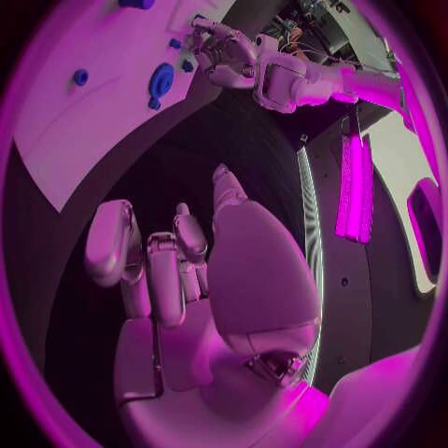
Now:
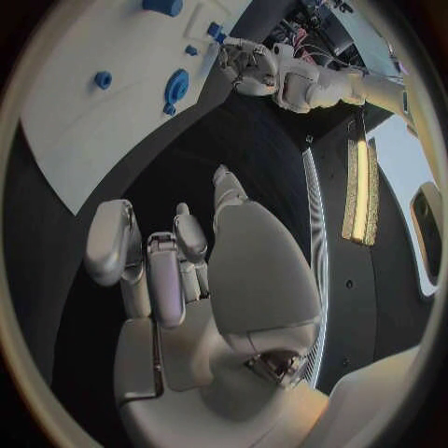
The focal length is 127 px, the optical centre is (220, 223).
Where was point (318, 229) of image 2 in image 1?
[312, 227]
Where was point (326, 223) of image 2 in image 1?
[320, 221]
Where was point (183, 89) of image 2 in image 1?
[168, 83]
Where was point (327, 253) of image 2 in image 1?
[321, 251]
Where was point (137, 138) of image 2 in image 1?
[122, 133]
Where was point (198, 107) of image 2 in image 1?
[188, 102]
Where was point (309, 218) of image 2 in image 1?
[303, 217]
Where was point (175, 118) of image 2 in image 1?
[162, 113]
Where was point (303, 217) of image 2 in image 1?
[298, 215]
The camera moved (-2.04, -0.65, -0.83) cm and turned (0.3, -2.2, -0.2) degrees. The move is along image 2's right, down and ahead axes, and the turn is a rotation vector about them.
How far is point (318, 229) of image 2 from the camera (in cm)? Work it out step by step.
Match in image 1: (312, 227)
Lens distortion: too large to triangulate
Estimated depth ≈ 127.6 cm
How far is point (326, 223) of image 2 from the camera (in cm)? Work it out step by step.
Match in image 1: (320, 221)
Lens distortion: too large to triangulate
Estimated depth ≈ 120.7 cm
